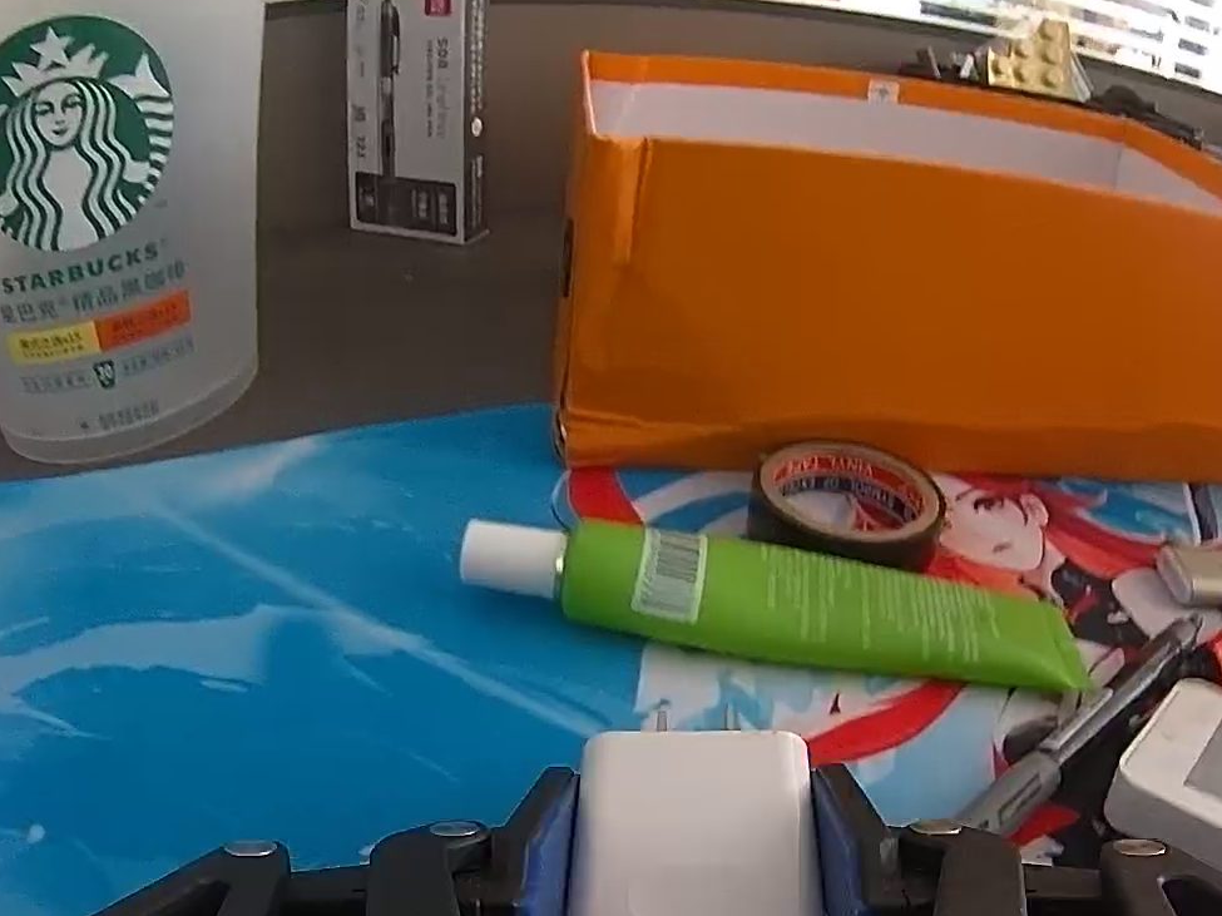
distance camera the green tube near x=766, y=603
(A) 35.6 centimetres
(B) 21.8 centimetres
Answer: B
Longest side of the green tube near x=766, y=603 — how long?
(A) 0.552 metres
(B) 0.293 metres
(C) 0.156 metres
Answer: C
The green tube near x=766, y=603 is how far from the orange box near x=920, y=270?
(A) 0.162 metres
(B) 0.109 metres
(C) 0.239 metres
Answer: B
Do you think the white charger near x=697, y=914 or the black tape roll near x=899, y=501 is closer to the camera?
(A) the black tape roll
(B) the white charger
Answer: B
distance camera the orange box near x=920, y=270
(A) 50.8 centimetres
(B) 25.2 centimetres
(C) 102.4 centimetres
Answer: B
